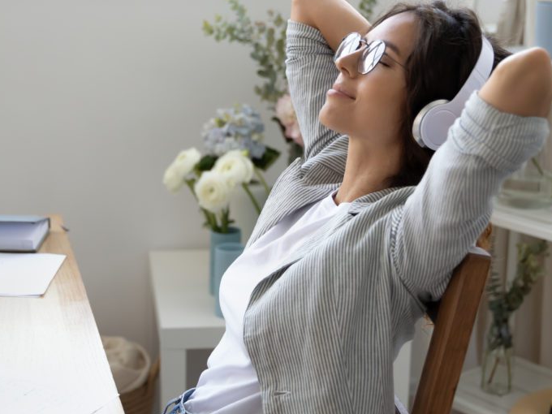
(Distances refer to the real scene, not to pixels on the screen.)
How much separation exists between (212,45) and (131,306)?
2.30 ft

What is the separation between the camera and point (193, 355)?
2459 millimetres

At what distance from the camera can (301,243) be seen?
1249mm

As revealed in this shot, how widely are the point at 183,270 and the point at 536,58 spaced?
1.52 metres

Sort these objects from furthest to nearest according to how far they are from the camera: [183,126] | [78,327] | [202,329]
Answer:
[183,126], [202,329], [78,327]

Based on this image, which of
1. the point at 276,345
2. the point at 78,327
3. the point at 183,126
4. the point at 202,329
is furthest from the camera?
the point at 183,126

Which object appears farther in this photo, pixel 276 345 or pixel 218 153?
pixel 218 153

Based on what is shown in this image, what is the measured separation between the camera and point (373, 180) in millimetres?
1255

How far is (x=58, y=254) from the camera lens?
1.71 meters

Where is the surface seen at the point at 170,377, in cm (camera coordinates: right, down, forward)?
(-23, 37, 208)

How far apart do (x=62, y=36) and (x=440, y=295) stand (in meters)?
1.47

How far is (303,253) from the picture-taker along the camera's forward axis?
3.93ft

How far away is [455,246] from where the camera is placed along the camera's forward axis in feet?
3.32

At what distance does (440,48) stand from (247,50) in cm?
130

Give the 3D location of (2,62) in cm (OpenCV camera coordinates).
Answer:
(-65, -34, 227)

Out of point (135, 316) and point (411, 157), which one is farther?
point (135, 316)

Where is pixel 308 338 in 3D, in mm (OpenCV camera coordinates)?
(38, 152, 1131)

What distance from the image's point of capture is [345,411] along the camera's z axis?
3.66 feet

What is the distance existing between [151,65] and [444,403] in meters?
1.50

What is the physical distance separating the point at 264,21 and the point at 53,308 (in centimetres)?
118

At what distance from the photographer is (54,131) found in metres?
2.34

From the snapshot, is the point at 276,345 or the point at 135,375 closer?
the point at 276,345

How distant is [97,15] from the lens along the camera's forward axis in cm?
229
